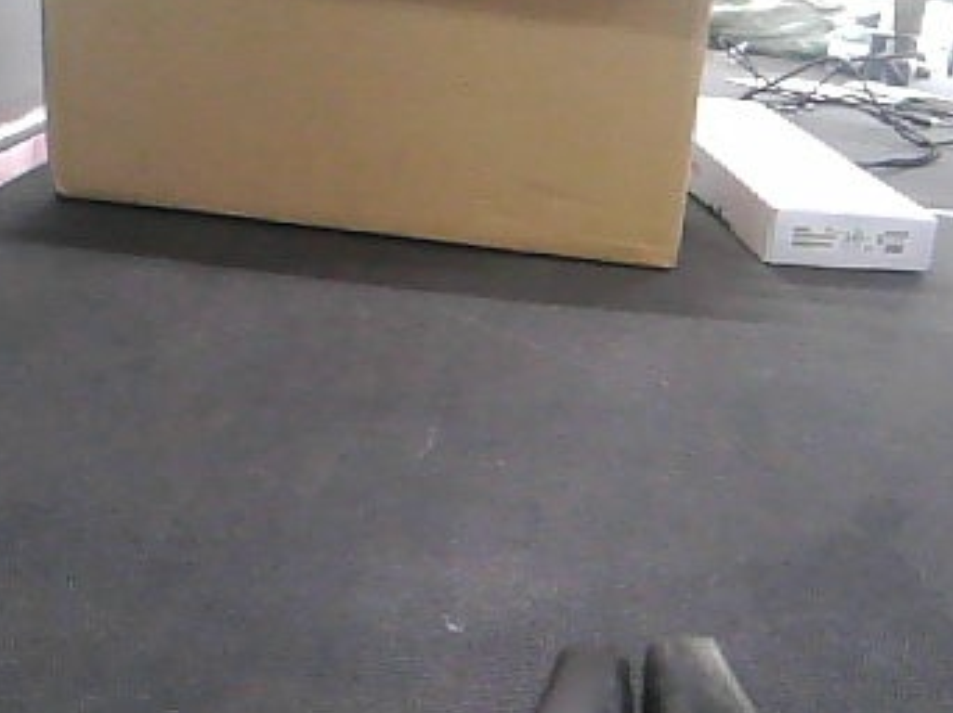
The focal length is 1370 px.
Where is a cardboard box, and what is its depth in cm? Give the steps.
Position in the image: (288, 43)
Edge pixels: (45, 12), (698, 91)
Size in the image = sqrt((698 - 45)^2 + (91 - 12)^2) = 658 px
True size ≈ 44.4 cm
Distance from the camera = focal length * true size / size in the image = 1370 * 44.4 / 658 = 92.4 cm
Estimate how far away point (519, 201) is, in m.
0.99
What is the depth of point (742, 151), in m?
1.25
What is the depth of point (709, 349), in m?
0.85
